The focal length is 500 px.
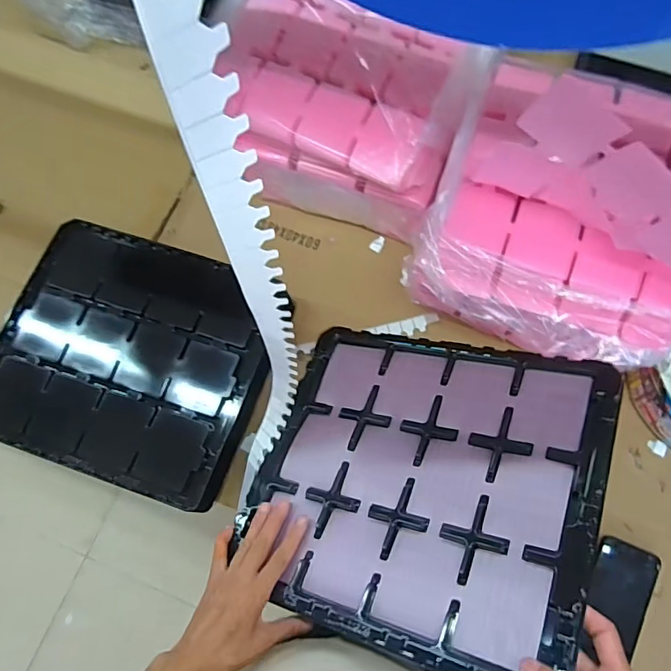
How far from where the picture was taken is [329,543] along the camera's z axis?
50.9 cm

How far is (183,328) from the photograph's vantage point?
0.74 m

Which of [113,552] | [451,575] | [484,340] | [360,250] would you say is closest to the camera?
[451,575]

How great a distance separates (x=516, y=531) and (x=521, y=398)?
149mm

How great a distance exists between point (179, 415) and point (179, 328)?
12.7 cm

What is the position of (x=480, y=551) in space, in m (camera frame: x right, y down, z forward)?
(0.138, 0.205, 0.439)

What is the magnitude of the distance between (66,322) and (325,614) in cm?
56.4

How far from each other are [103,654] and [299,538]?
108.6cm

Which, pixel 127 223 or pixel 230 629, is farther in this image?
pixel 127 223

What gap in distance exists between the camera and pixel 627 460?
0.65 metres

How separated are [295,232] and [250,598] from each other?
0.56 meters

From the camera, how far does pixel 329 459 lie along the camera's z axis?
1.865ft

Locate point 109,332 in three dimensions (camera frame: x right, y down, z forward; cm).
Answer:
(-32.1, 0.0, 75.5)

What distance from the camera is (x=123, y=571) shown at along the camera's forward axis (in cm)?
132.6

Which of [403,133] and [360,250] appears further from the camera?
[360,250]

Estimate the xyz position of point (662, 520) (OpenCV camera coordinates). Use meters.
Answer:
(0.450, 0.254, 0.617)

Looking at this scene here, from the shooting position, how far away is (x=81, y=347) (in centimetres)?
75.3

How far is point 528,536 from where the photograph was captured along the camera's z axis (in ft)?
1.41

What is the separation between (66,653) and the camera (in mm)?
1301

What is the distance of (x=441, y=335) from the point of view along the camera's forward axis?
75.0 centimetres

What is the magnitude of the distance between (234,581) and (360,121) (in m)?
0.57

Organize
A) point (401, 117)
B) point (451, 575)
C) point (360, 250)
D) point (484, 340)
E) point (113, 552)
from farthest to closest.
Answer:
point (113, 552) > point (360, 250) > point (484, 340) > point (401, 117) > point (451, 575)

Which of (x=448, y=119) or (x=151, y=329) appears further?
(x=151, y=329)
